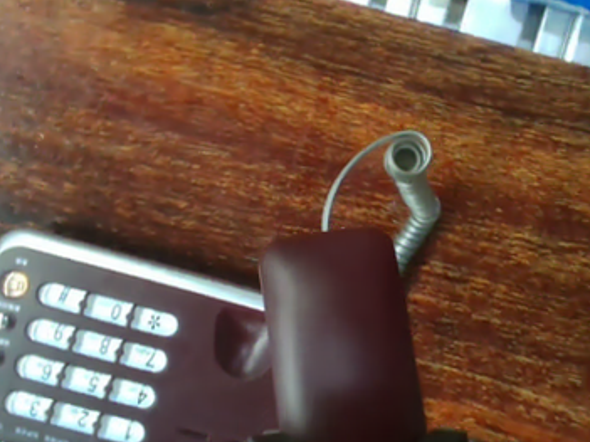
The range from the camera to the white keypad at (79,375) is 383 millimetres.
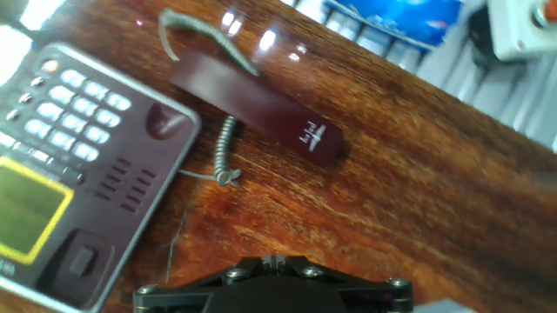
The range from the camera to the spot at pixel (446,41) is 462 millimetres.
